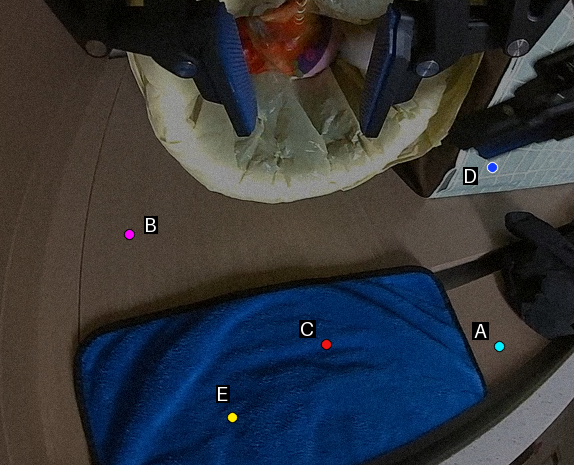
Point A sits 279 mm from the camera.
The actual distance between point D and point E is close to 418 mm.
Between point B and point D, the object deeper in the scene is point D.
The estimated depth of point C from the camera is 252 mm.
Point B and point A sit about 417 mm from each other.
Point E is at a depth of 207 mm.
